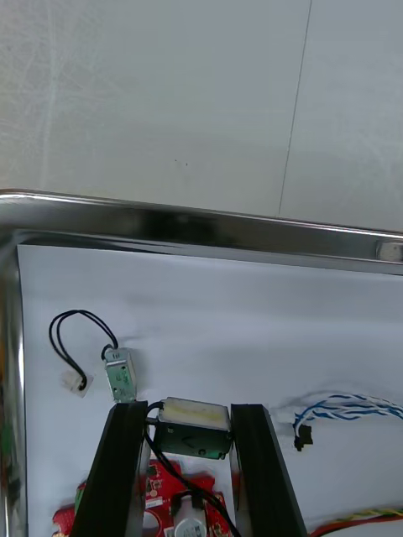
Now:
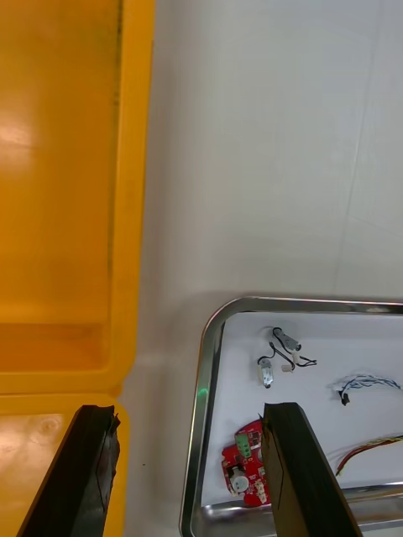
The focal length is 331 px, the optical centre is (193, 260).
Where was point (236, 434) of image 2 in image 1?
[79, 486]
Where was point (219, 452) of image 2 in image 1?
[51, 515]
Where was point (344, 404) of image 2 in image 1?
[299, 447]
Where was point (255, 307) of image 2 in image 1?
[31, 221]
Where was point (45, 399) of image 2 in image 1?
out of view
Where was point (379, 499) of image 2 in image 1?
out of view
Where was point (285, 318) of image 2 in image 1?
[160, 267]
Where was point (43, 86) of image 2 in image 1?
out of view
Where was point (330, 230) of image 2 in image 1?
[263, 64]
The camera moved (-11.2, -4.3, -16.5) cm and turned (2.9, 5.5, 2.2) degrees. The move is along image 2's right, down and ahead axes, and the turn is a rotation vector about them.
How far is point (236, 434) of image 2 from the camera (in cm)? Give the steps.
Same point in image 1: (79, 486)
Lens distortion: small
With the camera's turn undone = (79, 486) rotated by (-2.9, -5.5, -2.2) degrees = (47, 526)
Shift in x = 47 - 236 = -189 px
Pixels from centre = 47 - 193 = -146 px
Depth = (focal length * move right - pixels from centre * move ahead) / shift = (331 * (-11.2) - (-146) * (-16.5)) / (-189) = (-3707.2 - 2409) / (-189) = -6116.2 / (-189) = 32.4 cm
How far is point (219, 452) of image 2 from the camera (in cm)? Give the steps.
Same point in image 1: (51, 515)
Lens distortion: too large to triangulate
Depth by eye: about 32.3 cm
